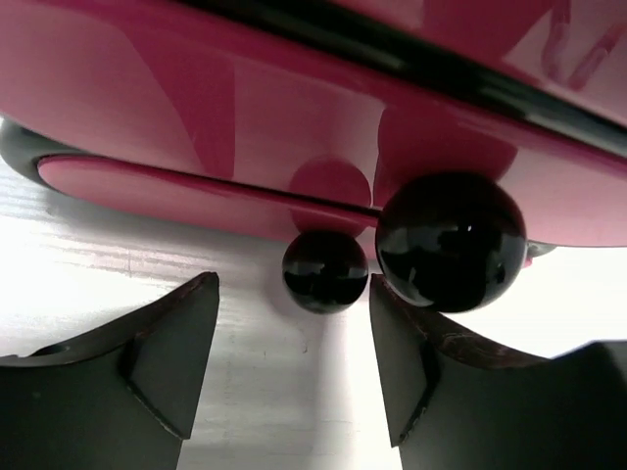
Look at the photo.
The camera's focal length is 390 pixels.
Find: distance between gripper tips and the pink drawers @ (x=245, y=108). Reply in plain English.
93 mm, roughly.
